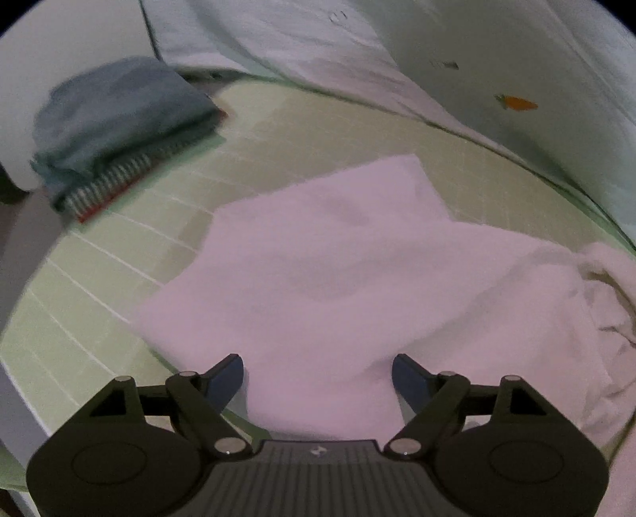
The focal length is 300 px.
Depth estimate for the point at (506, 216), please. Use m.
0.337 meters
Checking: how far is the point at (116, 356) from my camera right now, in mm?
215 millimeters
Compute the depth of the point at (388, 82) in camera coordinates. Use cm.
41.2 centimeters
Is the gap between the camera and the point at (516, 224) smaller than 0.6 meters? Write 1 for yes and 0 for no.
1
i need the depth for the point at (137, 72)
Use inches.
11.6 inches
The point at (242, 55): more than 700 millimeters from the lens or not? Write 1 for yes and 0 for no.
0
